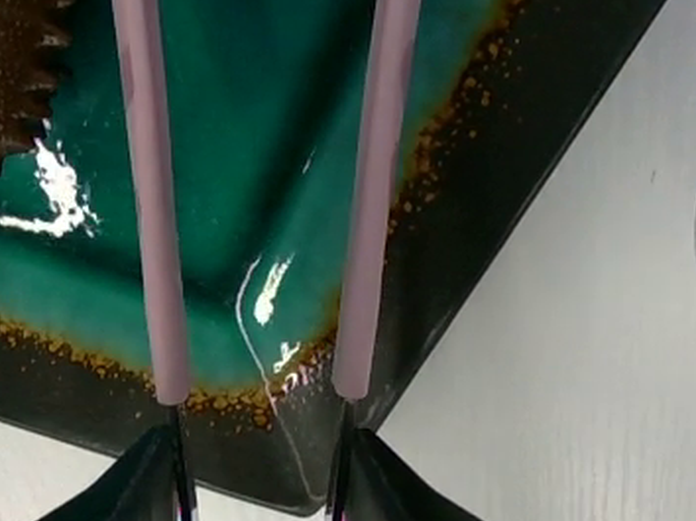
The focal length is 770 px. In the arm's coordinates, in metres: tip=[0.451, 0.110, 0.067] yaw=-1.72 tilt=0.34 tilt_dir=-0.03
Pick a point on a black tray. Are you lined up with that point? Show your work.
Black tray: at (527, 158)
Spot straight below the gripper: (269, 329)
Error right in the image ≈ 0.053 m
Error up in the image ≈ 0.046 m
Image right, in the arm's axes = (cos(yaw), sin(yaw)) = (cos(-1.72), sin(-1.72)) = (-0.149, -0.989)
Image up, in the arm's axes = (-sin(yaw), cos(yaw)) = (0.989, -0.149)
Move = error right × image right + error up × image up = 0.053 × (-0.149, -0.989) + 0.046 × (0.989, -0.149) = (0.038, -0.059) m
Target = tip + move = (0.451, 0.110) + (0.038, -0.059) = (0.489, 0.051) m
Length of the move = √(0.038² + (-0.059)²) = 0.070 m
Lined up (within 0.02 m)? 0.070 ≥ 0.02, so no
